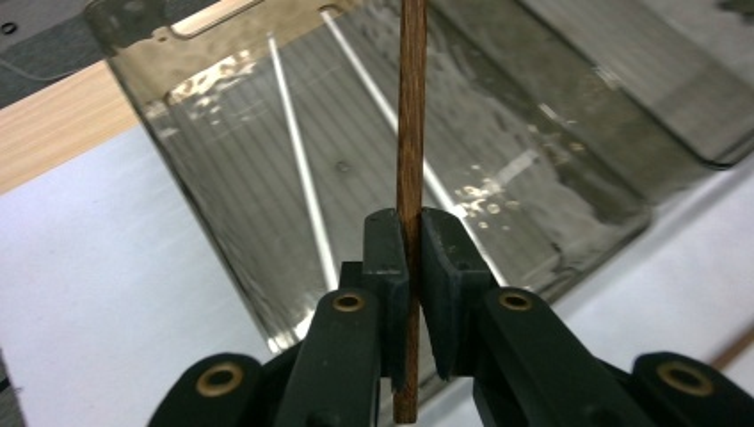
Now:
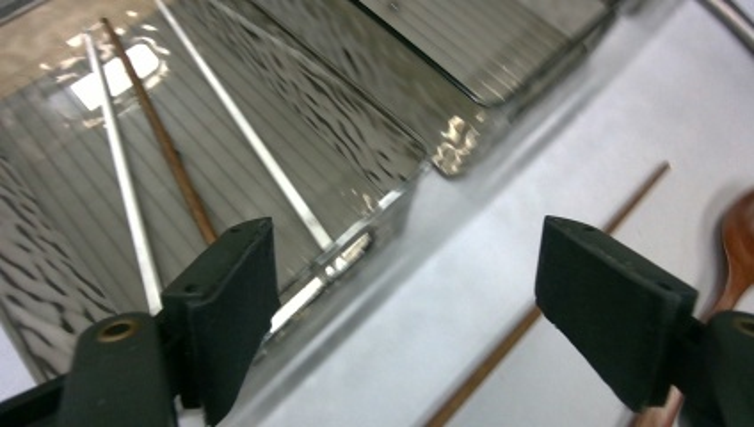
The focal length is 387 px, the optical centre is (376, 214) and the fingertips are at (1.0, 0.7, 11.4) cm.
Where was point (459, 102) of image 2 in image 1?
[676, 162]
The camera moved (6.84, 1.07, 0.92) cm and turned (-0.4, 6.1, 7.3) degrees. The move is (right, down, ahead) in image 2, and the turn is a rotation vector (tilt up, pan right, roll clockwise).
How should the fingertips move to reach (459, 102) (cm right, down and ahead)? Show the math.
Same point in image 1: (676, 162)
Lens distortion: small
Corrected for the turn = (676, 162) rotated by (0.4, -6.1, -7.3) degrees = (607, 130)
Disparity in x = 607 - 459 = 148 px
Pixels from centre = 607 - 376 = 231 px
Depth = (focal length * move right - pixels from centre * move ahead) / disparity = (387 * 6.84 - 231 * 0.92) / 148 = (2647.08 - 212.52) / 148 = 2434.56 / 148 = 16.4 cm
Right of the camera = (x - centre x) * depth / focal length = (459 - 376) * 16.4 / 387 = 3.5 cm
Down from the camera = (y - centre y) * depth / focal length = (102 - 214) * 16.4 / 387 = -4.7 cm
From the fingertips = (right, down, depth) - fingertips = (3.5, -4.7, 16.4) - (1.0, 0.7, 11.4) = (2.5, -5.4, 5.0) cm
Would the fingertips close on that exact spot? no
